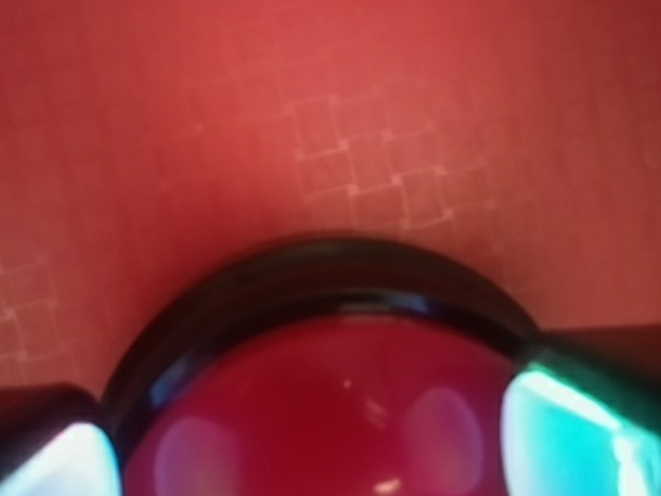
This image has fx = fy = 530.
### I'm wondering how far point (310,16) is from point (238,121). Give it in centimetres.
Approx. 2.3 cm.

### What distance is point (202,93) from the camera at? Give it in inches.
Approx. 3.7 in.

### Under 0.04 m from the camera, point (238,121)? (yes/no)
No.

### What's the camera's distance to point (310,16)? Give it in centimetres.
Approx. 9.4 cm.

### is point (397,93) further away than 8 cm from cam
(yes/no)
Yes.

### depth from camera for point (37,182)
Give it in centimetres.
Approx. 9.3 cm.

